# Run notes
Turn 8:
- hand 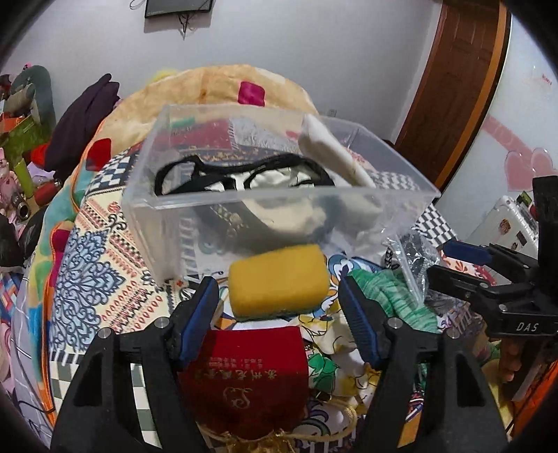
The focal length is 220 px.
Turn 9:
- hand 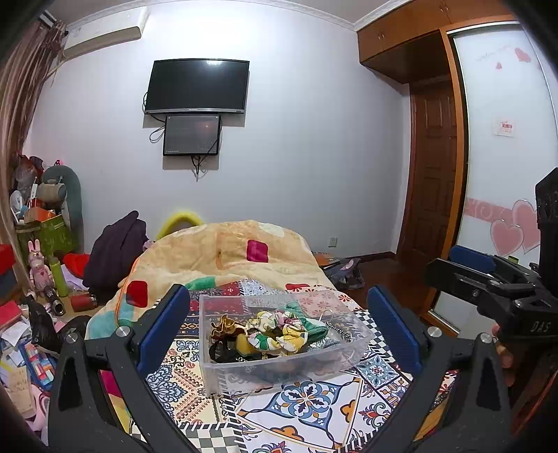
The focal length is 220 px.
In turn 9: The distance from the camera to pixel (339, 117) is 164.5 cm.
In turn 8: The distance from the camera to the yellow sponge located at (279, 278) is 12.2 cm.
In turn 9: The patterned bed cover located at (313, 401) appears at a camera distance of 22.3 cm.
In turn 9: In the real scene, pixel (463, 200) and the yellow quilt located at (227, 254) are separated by 130.8 cm, point to point.
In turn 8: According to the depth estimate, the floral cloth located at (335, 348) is 10.9 cm from the camera.
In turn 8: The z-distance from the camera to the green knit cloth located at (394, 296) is 12.0 cm.
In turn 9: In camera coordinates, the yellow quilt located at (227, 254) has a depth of 75.4 cm.
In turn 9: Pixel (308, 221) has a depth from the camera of 181.3 cm.
